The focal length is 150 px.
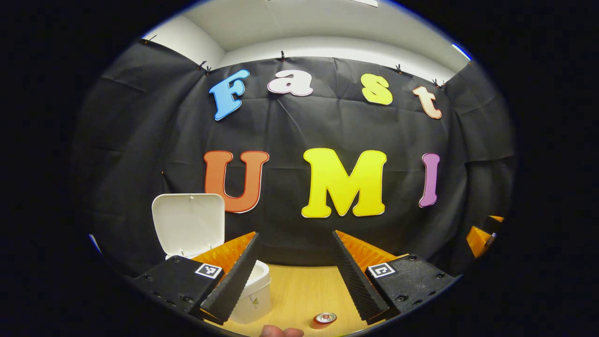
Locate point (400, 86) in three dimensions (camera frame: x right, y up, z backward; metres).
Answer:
(0.594, 0.574, -0.583)

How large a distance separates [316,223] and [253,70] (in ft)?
3.207

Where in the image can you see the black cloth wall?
(140, 140)

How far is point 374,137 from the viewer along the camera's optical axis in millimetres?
577

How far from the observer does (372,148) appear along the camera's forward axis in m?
0.572

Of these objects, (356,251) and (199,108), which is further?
(199,108)

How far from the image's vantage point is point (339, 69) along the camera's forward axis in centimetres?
63.4

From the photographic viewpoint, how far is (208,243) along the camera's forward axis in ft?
0.975

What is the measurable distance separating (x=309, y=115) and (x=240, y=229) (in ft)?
2.074

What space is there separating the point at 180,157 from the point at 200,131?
183 mm

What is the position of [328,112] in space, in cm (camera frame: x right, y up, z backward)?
(13.0, 30.8, -60.8)

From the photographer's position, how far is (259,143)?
1.985ft

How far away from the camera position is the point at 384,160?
0.550m

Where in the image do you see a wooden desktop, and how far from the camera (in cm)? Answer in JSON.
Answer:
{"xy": [299, 285], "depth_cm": 44.8}

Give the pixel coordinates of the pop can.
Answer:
(325, 318)

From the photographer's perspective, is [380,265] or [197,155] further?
[197,155]

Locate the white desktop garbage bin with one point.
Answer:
[256, 295]

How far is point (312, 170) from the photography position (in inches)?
22.30

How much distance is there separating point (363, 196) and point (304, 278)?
0.478 m

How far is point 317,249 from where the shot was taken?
550 mm

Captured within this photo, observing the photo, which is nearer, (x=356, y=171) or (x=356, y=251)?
(x=356, y=251)
